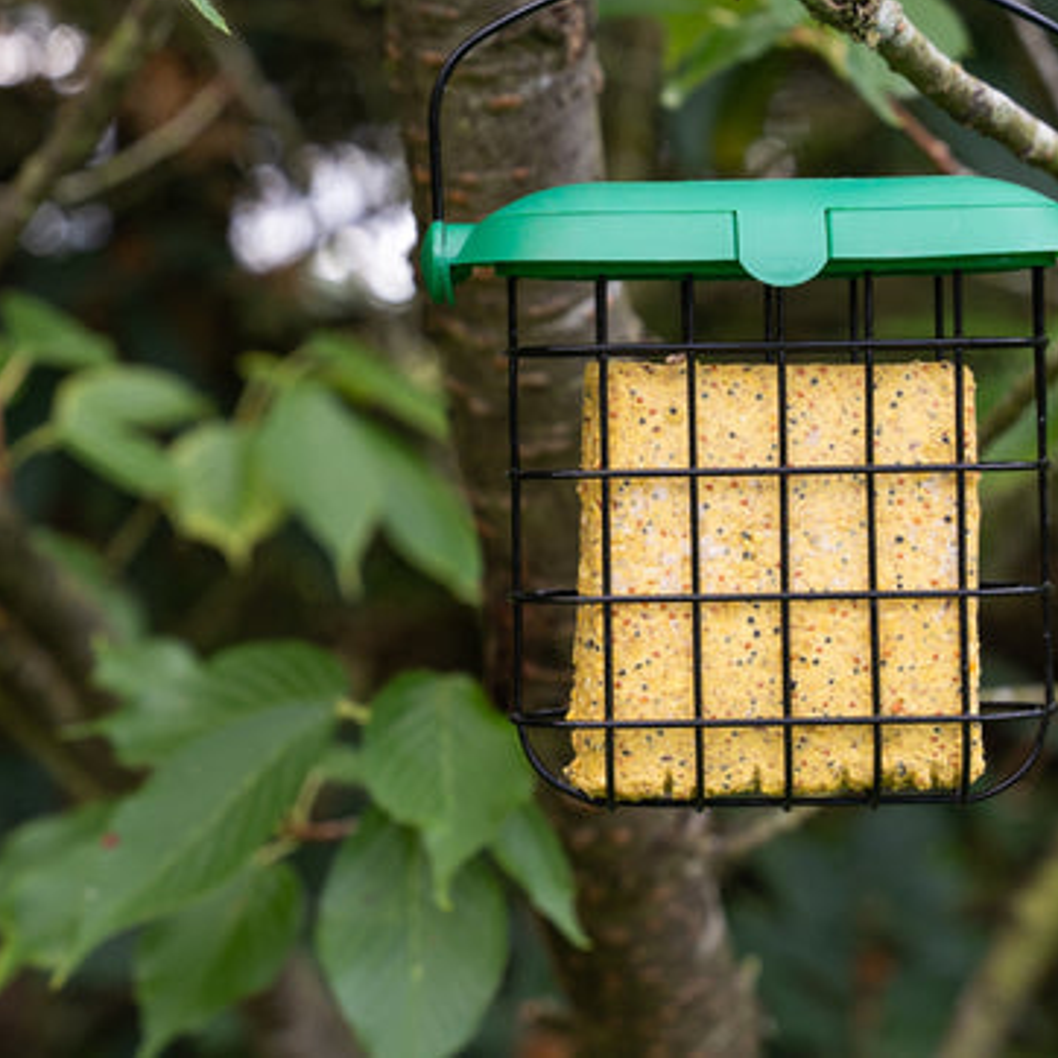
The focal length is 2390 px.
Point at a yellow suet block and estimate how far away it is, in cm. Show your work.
Pixel: (755, 568)
Endpoints: (743, 790), (808, 369)
Size in pixels = √((808 − 743)² + (790 − 369)²) = 426 px
Real size ≈ 11.0 cm
Depth = focal length × real size / size in pixels = 2390 × 11.0 / 426 = 61.7 cm
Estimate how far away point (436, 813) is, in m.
0.696
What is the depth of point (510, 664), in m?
0.769
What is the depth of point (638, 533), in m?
0.618
